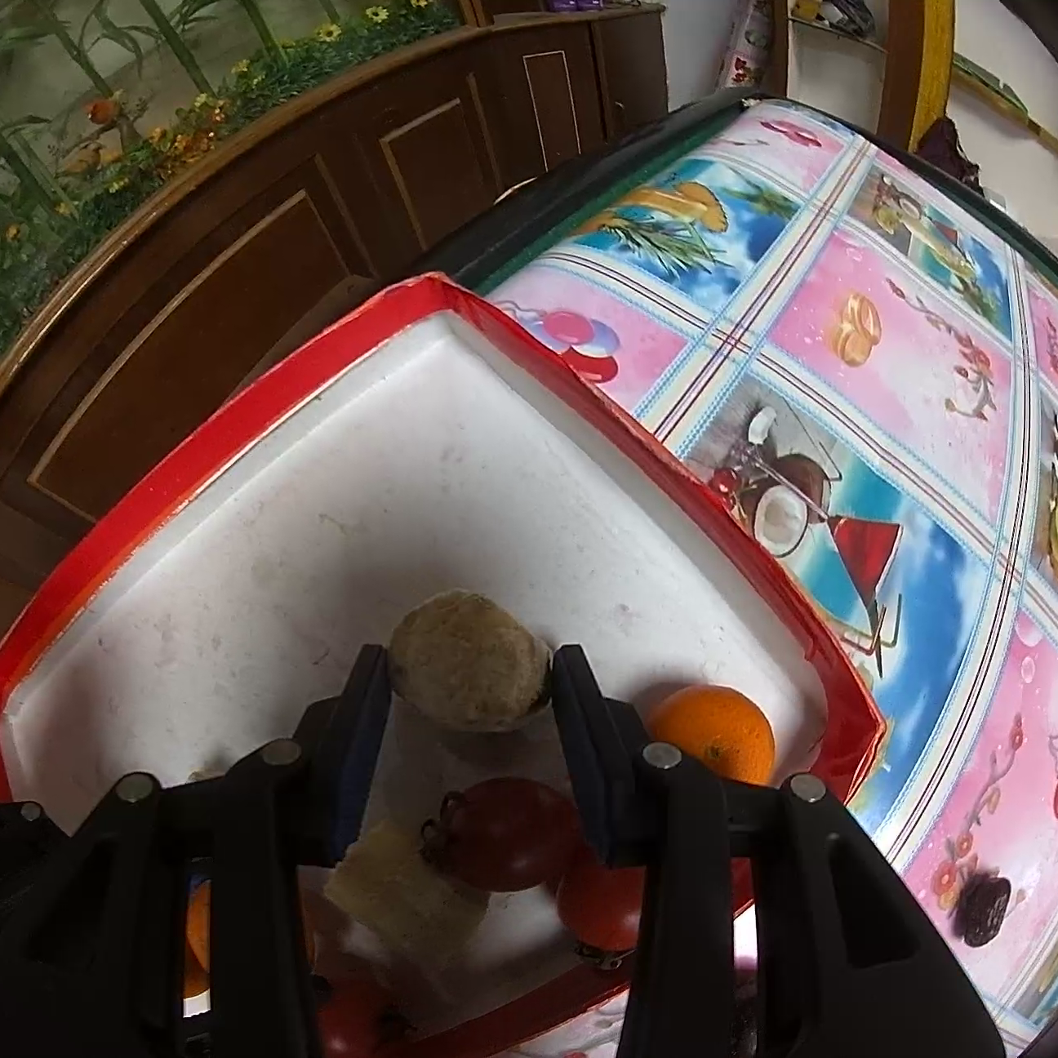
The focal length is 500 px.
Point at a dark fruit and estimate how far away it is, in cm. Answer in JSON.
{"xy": [507, 834], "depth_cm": 9.5}
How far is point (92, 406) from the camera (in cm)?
61.0
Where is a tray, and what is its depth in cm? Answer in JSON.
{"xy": [421, 451], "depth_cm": 16.4}
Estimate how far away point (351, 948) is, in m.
0.108
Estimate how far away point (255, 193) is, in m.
0.617
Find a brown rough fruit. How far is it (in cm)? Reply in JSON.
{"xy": [462, 658], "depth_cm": 10.7}
